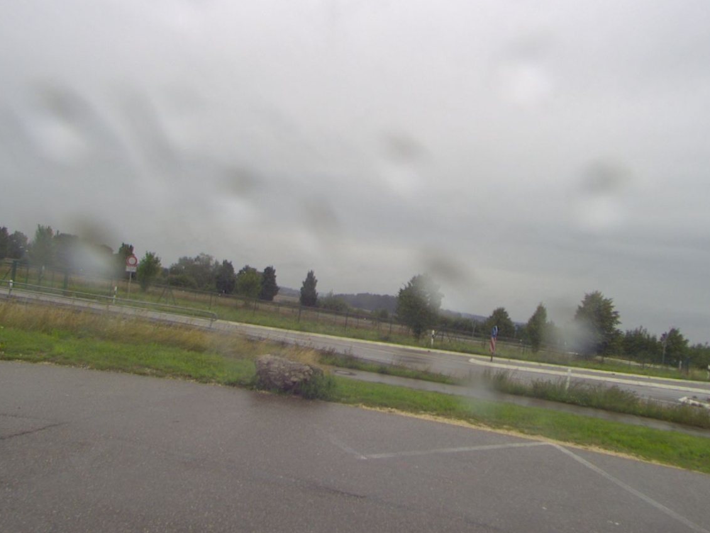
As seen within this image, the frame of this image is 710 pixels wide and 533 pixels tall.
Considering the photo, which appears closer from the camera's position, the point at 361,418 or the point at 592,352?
the point at 361,418

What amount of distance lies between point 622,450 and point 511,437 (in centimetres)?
147

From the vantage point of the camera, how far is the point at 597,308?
4986 centimetres

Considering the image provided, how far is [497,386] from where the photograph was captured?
69.5 feet

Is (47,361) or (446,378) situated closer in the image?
(47,361)

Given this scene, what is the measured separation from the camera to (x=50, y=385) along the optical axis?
7.23 m

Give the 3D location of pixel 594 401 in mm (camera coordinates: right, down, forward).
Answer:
(8001, 4330, 20693)

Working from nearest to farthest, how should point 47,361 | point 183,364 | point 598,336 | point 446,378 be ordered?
1. point 47,361
2. point 183,364
3. point 446,378
4. point 598,336

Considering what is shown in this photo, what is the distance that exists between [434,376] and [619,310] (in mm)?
33762

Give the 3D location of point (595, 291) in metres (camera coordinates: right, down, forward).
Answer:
(19.49, 1.96, 50.95)

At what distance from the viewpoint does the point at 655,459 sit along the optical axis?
7.73m

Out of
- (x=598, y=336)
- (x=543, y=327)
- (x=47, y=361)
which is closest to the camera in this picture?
(x=47, y=361)

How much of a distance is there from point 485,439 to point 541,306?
5951 cm

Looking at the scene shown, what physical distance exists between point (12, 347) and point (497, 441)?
716 cm

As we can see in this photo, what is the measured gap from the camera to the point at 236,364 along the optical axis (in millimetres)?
10740

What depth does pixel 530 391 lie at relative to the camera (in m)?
21.1

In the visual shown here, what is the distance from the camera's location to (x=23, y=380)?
24.2 ft

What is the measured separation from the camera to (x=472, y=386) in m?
21.3

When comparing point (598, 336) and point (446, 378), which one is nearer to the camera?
point (446, 378)

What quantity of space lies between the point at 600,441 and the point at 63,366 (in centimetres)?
743

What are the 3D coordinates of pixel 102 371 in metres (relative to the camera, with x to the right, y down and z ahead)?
(-3.57, 1.43, 8.61)

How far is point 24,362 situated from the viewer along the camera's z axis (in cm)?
859

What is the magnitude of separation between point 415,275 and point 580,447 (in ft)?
117
